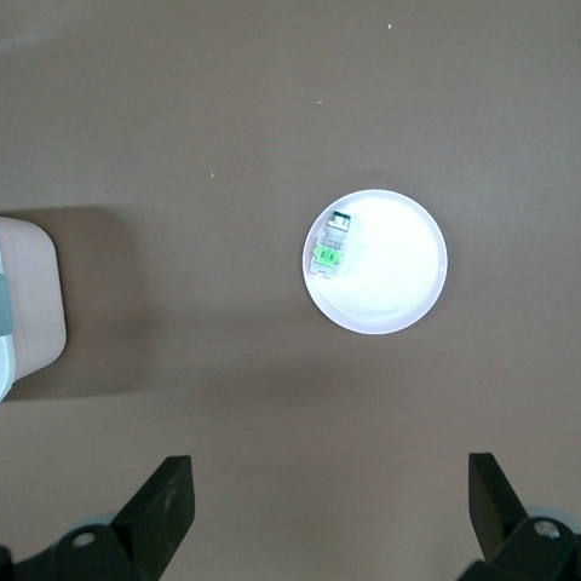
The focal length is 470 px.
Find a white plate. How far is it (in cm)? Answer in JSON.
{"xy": [387, 283], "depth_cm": 61.4}
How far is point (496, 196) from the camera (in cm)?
60.1
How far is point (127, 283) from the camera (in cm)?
62.6
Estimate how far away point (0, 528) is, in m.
0.667
